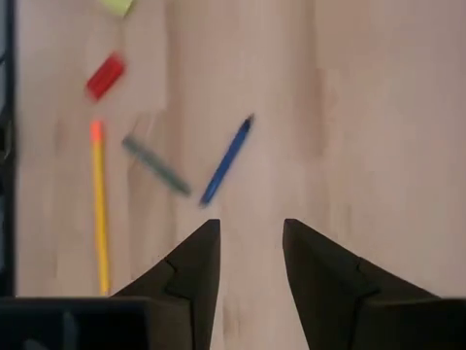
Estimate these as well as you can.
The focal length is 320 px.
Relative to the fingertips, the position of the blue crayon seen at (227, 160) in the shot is higher.
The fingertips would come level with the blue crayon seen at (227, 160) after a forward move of 16.5 cm.
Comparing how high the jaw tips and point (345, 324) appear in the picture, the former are higher.
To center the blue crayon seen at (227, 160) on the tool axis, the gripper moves 1.0 cm to the left and 2.7 cm down.
